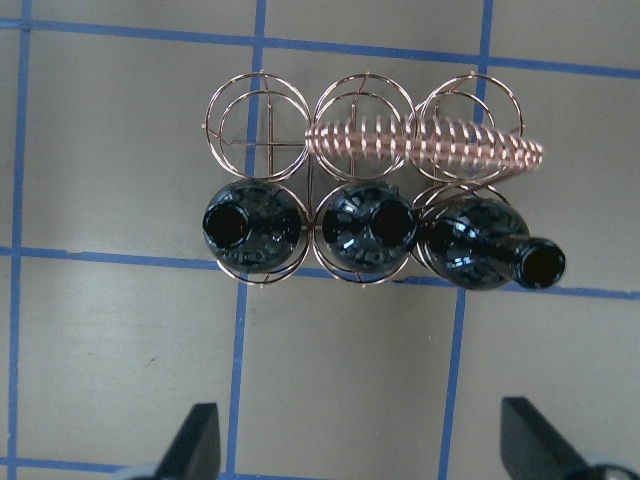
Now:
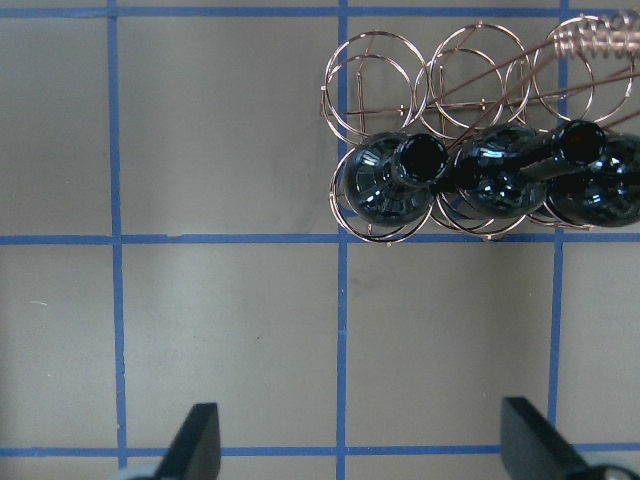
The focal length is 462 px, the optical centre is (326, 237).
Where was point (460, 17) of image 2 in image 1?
[377, 57]
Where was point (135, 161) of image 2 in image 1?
[39, 174]
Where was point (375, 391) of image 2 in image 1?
[267, 422]
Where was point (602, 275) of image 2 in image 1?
[503, 324]
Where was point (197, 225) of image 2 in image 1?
[98, 243]
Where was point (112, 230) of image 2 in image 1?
[12, 242]
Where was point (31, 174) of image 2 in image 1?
out of view
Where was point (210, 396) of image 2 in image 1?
[101, 414]
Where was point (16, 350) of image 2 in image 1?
out of view
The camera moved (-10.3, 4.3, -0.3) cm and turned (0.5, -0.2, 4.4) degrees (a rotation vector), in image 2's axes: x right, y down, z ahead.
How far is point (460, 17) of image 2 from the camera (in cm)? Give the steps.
Same point in image 1: (377, 57)
Lens distortion: small
Corrected for the turn = (377, 57) rotated by (-0.5, 0.2, -4.4) degrees = (365, 58)
Shift in x = 365 - 460 = -95 px
Pixels from centre = 365 - 326 = 39 px
Depth = (focal length * move right - pixels from centre * move ahead) / shift = (462 * (-10.3) - 39 * (-0.3)) / (-95) = (-4758.6 - (-11.7)) / (-95) = -4746.9 / (-95) = 50.0 cm
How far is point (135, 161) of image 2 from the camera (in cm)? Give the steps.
Same point in image 1: (39, 174)
Lens distortion: small
Corrected for the turn = (39, 174) rotated by (-0.5, 0.2, -4.4) degrees = (38, 200)
Shift in x = 38 - 135 = -97 px
Pixels from centre = 38 - 326 = -288 px
Depth = (focal length * move right - pixels from centre * move ahead) / shift = (462 * (-10.3) - (-288) * (-0.3)) / (-97) = (-4758.6 - 86.4) / (-97) = -4845 / (-97) = 49.9 cm
